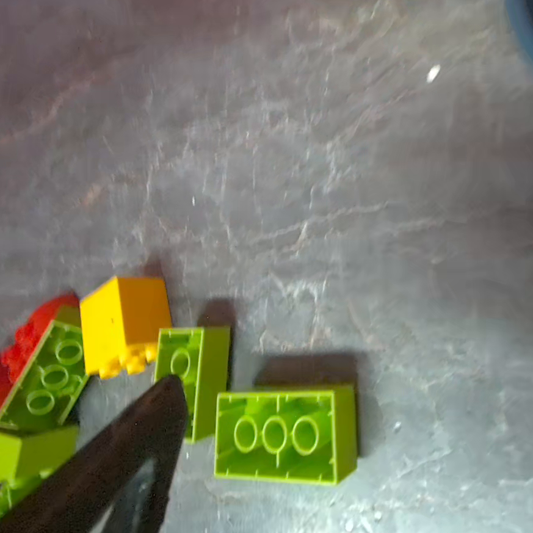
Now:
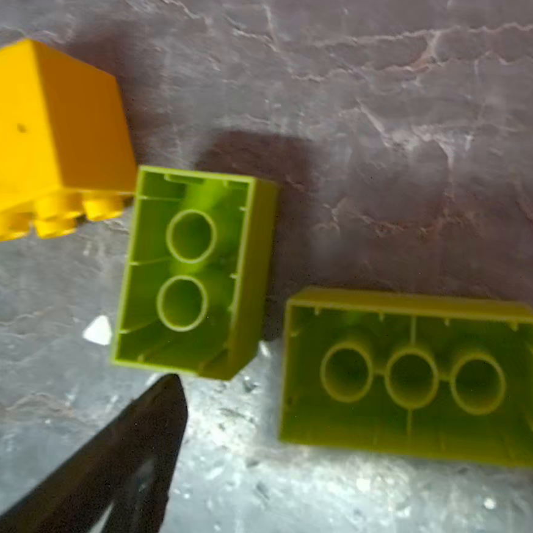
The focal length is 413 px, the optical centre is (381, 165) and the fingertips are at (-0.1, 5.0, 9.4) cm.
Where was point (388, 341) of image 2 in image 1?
[265, 414]
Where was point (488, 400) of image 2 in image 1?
[310, 445]
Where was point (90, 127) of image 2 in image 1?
[145, 312]
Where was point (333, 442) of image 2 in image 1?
[238, 474]
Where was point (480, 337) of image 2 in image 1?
[304, 407]
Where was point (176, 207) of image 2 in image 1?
[173, 350]
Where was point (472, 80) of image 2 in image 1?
[324, 248]
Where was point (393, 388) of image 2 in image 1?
[266, 442]
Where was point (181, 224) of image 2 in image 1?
[176, 359]
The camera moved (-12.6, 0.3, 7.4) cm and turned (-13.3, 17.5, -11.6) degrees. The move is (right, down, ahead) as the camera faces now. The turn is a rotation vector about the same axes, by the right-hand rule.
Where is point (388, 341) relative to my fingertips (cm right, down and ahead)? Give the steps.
Match in image 1: (265, 414)
Lens distortion: small
Corrected for the turn = (265, 414) rotated by (13.3, -17.5, 11.6) degrees = (89, 284)
Disparity in x = 89 - 388 = -299 px
Pixels from centre = 89 - 381 = -292 px
Depth = (focal length × move right - pixels from centre × move ahead) / disparity = (413 × (-12.6) - (-292) × 7.4) / (-299) = (-5203.8 - (-2160.8)) / (-299) = -3043 / (-299) = 10.2 cm
Right of the camera ≈ 0.2 cm
Down from the camera ≈ 4.1 cm
From the fingertips = (right, down, depth) - fingertips = (0.2, 4.1, 10.2) - (-0.1, 5.0, 9.4) = (0.3, -0.9, 0.8) cm
Between the fingers? maybe
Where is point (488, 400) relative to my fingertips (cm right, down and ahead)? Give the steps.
Match in image 1: (310, 445)
Lens distortion: small
Corrected for the turn = (310, 445) rotated by (13.3, -17.5, 11.6) degrees = (138, 314)
Disparity in x = 138 - 488 = -350 px
Pixels from centre = 138 - 381 = -243 px
Depth = (focal length × move right - pixels from centre × move ahead) / disparity = (413 × (-12.6) - (-243) × 7.4) / (-350) = (-5203.8 - (-1798.2)) / (-350) = -3405.6 / (-350) = 9.7 cm
Right of the camera ≈ 2.5 cm
Down from the camera ≈ 5.2 cm
From the fingertips = (right, down, depth) - fingertips = (2.5, 5.2, 9.7) - (-0.1, 5.0, 9.4) = (2.6, 0.2, 0.3) cm
Between the fingers? maybe
